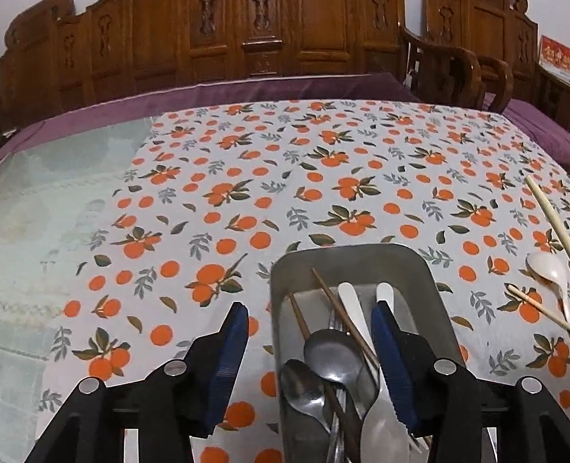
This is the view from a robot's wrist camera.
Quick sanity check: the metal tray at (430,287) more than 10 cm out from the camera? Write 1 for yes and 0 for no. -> 1
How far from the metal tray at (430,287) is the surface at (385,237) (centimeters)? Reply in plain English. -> My estimate is 11 cm.
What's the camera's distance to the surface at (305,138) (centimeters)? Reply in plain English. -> Estimated at 48 cm.
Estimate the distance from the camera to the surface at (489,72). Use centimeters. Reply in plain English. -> The depth is 80 cm.
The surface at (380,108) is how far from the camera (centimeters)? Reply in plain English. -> Its depth is about 58 cm.
